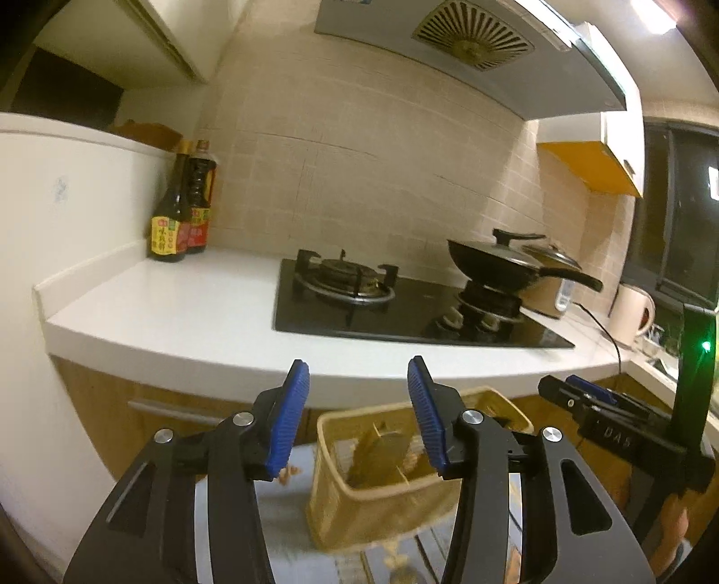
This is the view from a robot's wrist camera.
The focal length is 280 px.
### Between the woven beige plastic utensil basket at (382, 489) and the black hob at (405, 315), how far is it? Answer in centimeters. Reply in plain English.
I get 39.5 centimeters.

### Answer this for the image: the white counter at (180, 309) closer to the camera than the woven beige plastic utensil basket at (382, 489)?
No

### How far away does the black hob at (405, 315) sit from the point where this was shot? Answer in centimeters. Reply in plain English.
I'd say 51.3 centimeters.

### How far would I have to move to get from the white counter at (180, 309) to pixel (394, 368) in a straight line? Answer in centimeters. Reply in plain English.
About 30.5 centimeters apart.

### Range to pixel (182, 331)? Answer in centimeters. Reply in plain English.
Somewhere near 28.4 centimeters.

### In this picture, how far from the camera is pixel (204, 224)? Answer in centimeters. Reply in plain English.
The depth is 60.7 centimeters.

